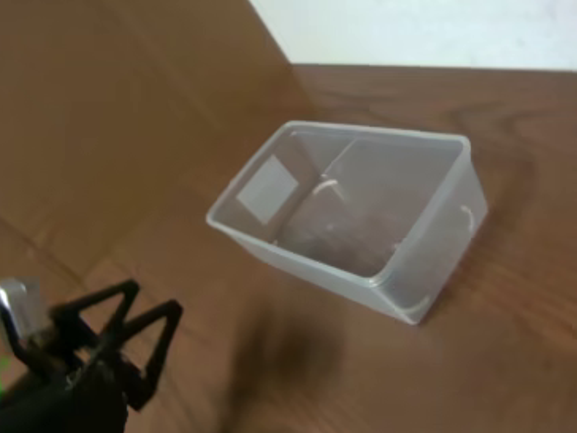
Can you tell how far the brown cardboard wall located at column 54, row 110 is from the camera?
916 millimetres
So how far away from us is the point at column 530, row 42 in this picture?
614 millimetres
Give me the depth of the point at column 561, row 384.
386 millimetres
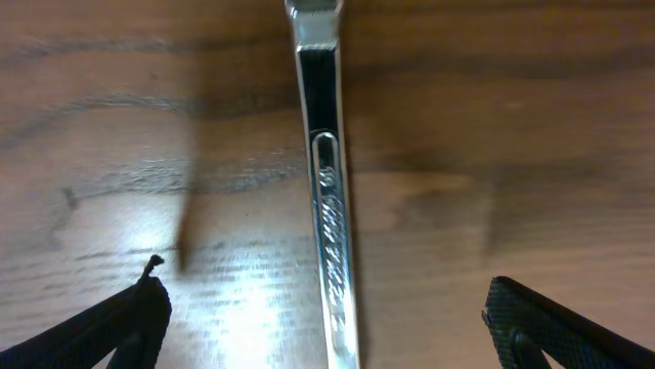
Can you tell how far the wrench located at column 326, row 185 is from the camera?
91 millimetres
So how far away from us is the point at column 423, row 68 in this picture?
86 millimetres
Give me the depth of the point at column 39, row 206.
94 millimetres
